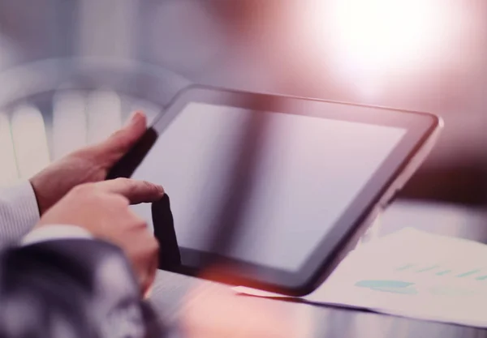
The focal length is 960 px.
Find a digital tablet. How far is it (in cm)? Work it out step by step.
Pixel: (272, 181)
Edge pixels: (133, 207), (423, 159)
Size in pixels = √((423 - 133)² + (207 - 159)²) = 294 px
Physical size ≈ 26.0 cm
Distance = focal length · physical size / size in pixels = 960 · 26.0 / 294 = 84.9 cm
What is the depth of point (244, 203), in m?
0.852
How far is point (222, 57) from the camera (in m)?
0.953
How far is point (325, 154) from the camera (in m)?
0.839
